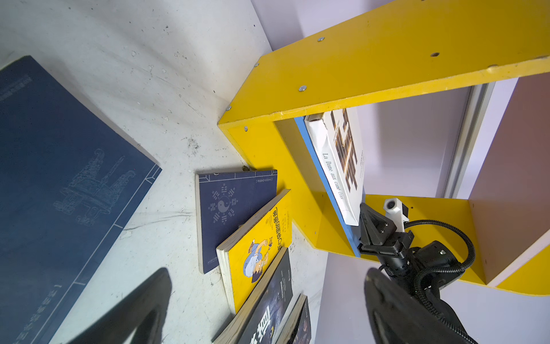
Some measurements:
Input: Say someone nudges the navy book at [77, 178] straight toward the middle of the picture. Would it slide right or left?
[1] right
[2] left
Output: 1
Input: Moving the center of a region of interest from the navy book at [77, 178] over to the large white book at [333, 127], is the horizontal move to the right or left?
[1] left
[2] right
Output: 2
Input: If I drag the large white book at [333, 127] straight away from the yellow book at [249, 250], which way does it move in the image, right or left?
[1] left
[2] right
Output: 2
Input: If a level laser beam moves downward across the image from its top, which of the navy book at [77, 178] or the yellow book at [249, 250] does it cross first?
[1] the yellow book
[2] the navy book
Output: 2
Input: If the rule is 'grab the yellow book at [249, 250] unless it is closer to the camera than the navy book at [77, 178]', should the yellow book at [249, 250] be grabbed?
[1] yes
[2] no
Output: 1
